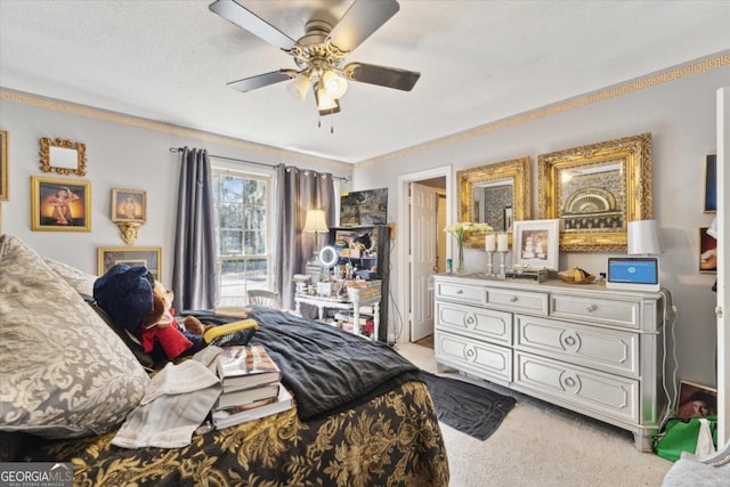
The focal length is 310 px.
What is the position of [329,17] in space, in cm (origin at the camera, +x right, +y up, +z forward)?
(-19, 116, 161)

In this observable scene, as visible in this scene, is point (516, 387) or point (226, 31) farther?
point (516, 387)

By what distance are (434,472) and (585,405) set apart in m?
1.53

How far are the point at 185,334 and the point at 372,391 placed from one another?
93 cm

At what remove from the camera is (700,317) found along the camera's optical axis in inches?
80.3

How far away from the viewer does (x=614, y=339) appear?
2029 millimetres

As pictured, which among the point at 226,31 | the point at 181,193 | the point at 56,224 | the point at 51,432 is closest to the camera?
the point at 51,432

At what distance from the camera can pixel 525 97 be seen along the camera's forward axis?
2.59m

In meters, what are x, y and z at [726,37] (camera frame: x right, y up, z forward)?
(2.10, 1.20, 1.82)

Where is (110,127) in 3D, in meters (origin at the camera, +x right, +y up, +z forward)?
(-2.30, 1.05, 2.82)

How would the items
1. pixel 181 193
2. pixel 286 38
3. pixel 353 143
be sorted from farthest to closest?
pixel 353 143 > pixel 181 193 > pixel 286 38

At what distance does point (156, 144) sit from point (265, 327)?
2.37m

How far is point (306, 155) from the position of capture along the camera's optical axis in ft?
13.9

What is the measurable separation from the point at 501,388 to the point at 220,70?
133 inches

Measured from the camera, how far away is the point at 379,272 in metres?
4.00

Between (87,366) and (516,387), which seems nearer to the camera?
(87,366)

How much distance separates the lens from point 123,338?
1254 mm

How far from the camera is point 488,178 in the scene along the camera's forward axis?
3139mm

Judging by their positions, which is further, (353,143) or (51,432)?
(353,143)

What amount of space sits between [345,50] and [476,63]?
100cm

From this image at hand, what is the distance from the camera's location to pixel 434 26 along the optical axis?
1.73 meters

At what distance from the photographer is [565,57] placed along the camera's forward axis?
2023mm

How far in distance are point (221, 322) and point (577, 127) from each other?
3107mm
